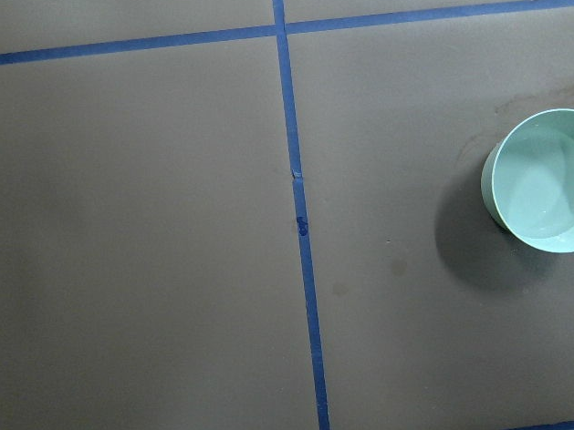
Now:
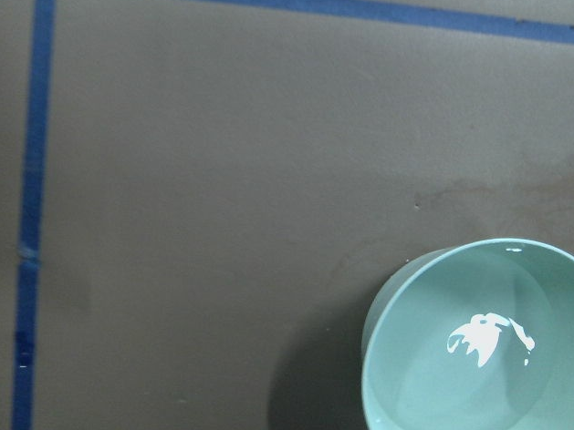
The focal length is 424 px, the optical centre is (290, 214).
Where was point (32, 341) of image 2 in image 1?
[305, 221]
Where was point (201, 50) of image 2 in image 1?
[365, 53]
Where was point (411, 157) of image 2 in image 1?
[487, 86]
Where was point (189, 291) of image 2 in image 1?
[381, 181]
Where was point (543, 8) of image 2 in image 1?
out of view
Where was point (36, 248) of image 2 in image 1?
[300, 171]
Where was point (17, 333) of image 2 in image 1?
[297, 218]
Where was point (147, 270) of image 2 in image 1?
[357, 173]
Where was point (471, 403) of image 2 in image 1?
[550, 216]
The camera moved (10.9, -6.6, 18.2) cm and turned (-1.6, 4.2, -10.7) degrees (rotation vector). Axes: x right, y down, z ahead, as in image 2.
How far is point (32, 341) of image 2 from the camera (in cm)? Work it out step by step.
In image 1: (305, 221)
Lens distortion: small
Without the rotation = (305, 221) rotated by (1.6, -4.2, 10.7) degrees = (274, 209)
Parallax in x = 274 - 32 = 242 px
Pixels from centre = 274 - 290 = -16 px
Depth = (focal length × move right - pixels from centre × move ahead) / parallax = (424 × 10.9 - (-16) × 18.2) / 242 = (4621.6 - (-291.2)) / 242 = 4912.8 / 242 = 20.3 cm
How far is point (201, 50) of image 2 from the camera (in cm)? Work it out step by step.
In image 1: (365, 53)
Lens distortion: small
Without the rotation = (365, 53) rotated by (1.6, -4.2, 10.7) degrees = (364, 55)
Parallax in x = 364 - 201 = 163 px
Pixels from centre = 364 - 290 = 74 px
Depth = (focal length × move right - pixels from centre × move ahead) / parallax = (424 × 10.9 - 74 × 18.2) / 163 = (4621.6 - 1346.8) / 163 = 3274.8 / 163 = 20.1 cm
